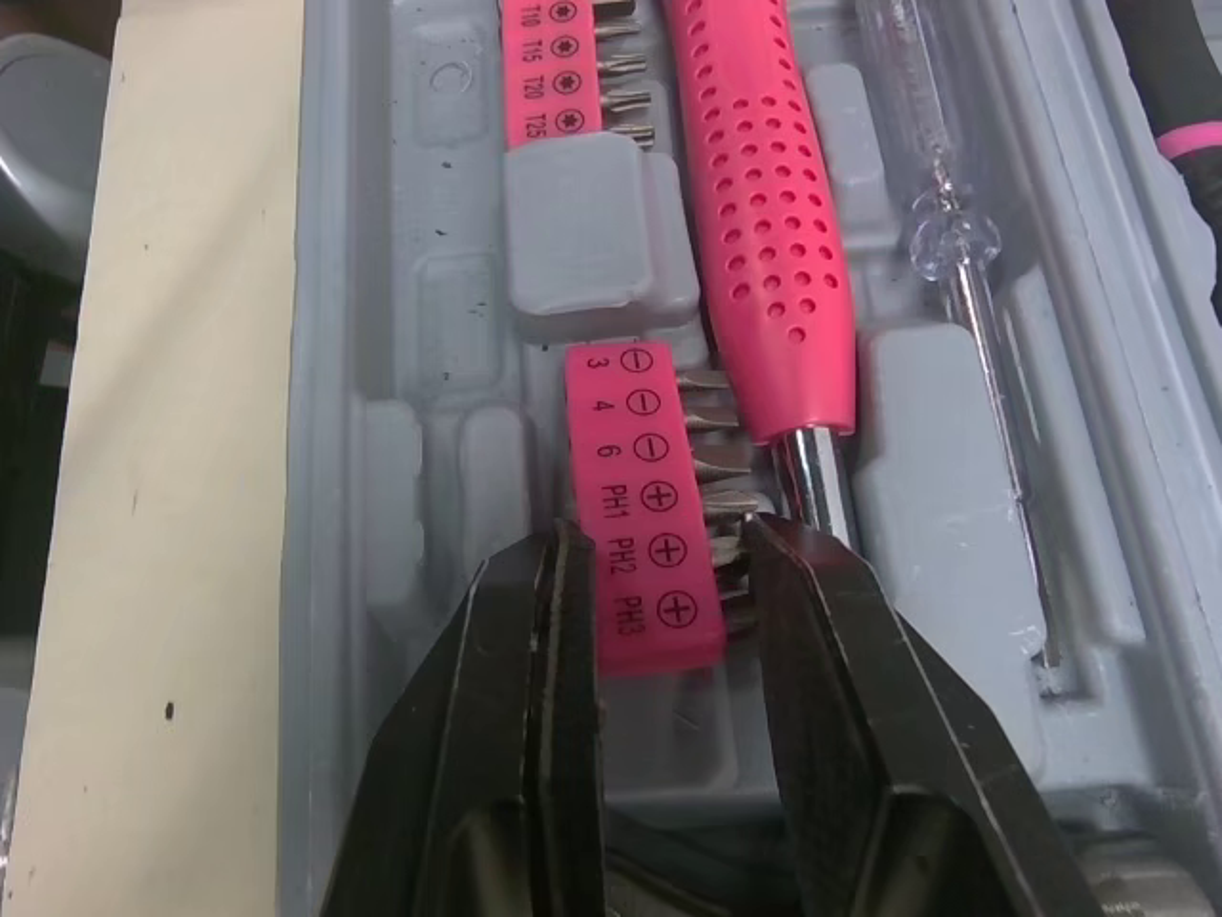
### So how long's the bit holder in cm? Use a full sentence.
The true length of the bit holder, not its pixel size, is 4.8 cm.

### What width must the gripper clear to close on the bit holder in cm? Use a full sentence.
Measured across, the bit holder comes to 1.7 cm.

### Range to the bit holder in cm? Use a full sentence.
The distance from the camera to the bit holder is 10.4 cm.

